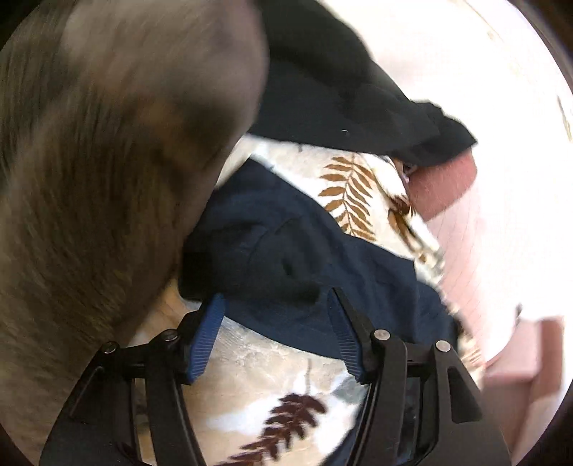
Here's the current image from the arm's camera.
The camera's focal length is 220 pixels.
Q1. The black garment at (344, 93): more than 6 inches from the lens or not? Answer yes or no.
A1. yes

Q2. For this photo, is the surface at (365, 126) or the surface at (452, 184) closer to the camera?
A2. surface at (365, 126)

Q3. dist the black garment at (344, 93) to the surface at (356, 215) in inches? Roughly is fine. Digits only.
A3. 7

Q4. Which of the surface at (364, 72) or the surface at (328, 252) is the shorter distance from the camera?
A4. surface at (328, 252)

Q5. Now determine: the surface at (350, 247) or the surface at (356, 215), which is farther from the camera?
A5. surface at (356, 215)

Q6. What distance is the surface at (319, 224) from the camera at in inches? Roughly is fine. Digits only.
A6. 8

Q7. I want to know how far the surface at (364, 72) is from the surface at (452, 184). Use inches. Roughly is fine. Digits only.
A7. 11

